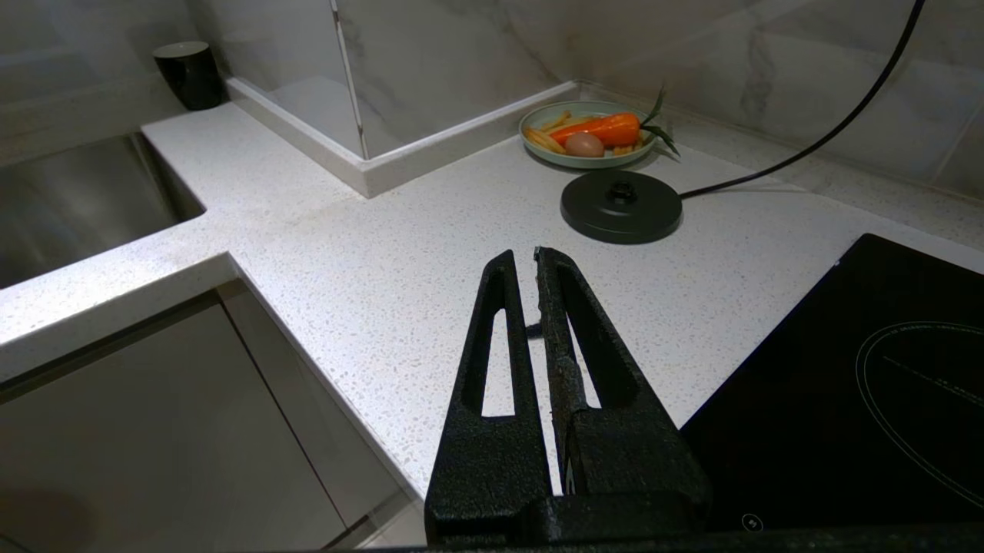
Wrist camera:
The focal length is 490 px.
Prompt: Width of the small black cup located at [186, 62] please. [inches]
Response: Close to 3.2 in.

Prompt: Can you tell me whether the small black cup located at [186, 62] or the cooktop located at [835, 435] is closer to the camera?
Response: That's the cooktop.

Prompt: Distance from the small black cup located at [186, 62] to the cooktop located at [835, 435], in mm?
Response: Somewhere around 975 mm.

